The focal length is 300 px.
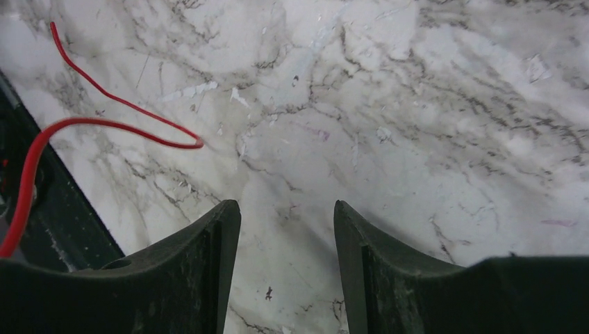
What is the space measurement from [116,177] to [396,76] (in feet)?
0.793

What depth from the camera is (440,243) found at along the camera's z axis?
146 mm

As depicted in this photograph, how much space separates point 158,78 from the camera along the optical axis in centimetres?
23.4

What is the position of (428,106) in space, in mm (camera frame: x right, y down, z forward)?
(65, -31, 147)

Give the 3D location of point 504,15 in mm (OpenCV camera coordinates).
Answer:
(92, -68, 132)

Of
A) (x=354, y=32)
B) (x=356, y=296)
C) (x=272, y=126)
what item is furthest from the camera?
(x=272, y=126)

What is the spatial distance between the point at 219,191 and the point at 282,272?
69mm

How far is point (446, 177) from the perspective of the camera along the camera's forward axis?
0.144 metres

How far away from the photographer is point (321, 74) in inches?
6.76

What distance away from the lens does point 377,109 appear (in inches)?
6.22

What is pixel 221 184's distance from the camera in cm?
20.8

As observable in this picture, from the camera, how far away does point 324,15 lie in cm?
17.0

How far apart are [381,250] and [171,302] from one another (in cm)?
5.5

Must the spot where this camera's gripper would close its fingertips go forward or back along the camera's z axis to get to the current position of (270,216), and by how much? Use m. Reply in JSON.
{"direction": "forward", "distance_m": 0.041}

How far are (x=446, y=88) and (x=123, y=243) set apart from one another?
0.272 m

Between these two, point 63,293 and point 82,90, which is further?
point 82,90

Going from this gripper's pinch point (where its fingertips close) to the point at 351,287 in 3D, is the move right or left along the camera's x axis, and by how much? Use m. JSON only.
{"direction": "right", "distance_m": 0.024}

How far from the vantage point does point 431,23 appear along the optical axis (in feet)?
0.475

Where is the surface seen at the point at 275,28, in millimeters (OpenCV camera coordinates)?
(-13, -86, 184)

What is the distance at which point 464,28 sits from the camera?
0.139 metres

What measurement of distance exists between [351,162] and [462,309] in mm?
128

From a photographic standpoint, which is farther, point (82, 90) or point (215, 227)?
point (82, 90)

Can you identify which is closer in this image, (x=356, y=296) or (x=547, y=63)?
(x=356, y=296)

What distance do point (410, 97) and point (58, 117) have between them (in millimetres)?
335

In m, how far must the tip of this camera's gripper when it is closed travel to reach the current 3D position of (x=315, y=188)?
0.032

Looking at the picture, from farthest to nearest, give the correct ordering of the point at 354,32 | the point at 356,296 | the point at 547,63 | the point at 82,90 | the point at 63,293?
the point at 82,90
the point at 354,32
the point at 547,63
the point at 356,296
the point at 63,293

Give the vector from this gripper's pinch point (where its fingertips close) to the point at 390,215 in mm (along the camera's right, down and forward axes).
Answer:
(54, 5, 8)
